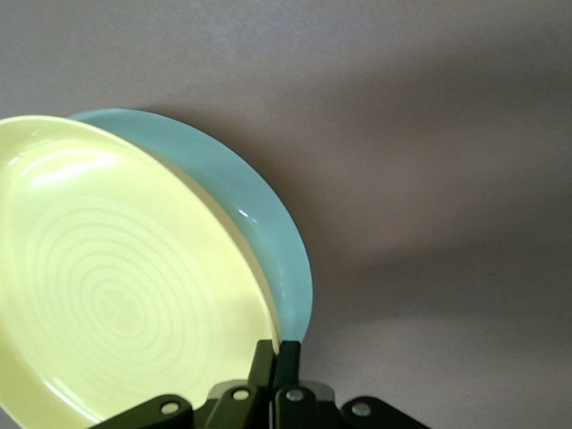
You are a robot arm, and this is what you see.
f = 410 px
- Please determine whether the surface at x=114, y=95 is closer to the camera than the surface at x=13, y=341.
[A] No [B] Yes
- [B] Yes
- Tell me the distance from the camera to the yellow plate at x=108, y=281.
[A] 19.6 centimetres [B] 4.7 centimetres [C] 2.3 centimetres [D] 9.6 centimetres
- [A] 19.6 centimetres
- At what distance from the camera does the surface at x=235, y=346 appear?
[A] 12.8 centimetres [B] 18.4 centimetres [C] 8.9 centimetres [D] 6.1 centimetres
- [B] 18.4 centimetres
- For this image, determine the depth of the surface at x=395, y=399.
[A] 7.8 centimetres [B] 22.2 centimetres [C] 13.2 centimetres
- [B] 22.2 centimetres
